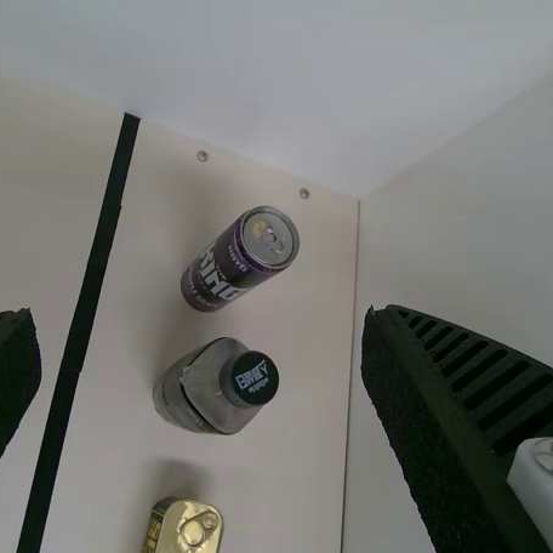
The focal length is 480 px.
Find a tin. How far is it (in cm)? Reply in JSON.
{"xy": [180, 542], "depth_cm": 39.6}
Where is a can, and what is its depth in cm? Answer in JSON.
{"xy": [240, 257], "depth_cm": 38.4}
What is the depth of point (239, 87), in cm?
48.9
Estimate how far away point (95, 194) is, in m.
0.497
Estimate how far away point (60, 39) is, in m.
0.454
